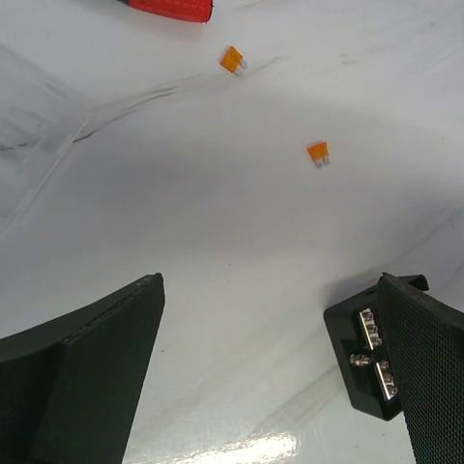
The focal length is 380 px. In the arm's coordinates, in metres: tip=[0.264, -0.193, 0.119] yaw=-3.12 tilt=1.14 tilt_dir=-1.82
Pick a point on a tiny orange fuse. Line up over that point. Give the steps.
Tiny orange fuse: at (232, 62)
Going straight down, the gripper lands at: (175, 289)
Gap right in the picture ≈ 0.035 m
Gap up in the picture ≈ 0.173 m
Picture right, in the arm's axes = (cos(yaw), sin(yaw)) = (cos(-3.12), sin(-3.12)) = (-1.000, -0.022)
Picture up, in the arm's axes = (-sin(yaw), cos(yaw)) = (0.022, -1.000)
Move = gap right × picture right + gap up × picture up = 0.035 × (-1.000, -0.022) + 0.173 × (0.022, -1.000) = (-0.031, -0.174) m
New position = tip + move = (0.264, -0.193) + (-0.031, -0.174) = (0.233, -0.367) m
Length of the move = √((-0.031)² + (-0.174)²) = 0.177 m
Lined up before the move (within 0.02 m)? 0.177 ≥ 0.02, so no
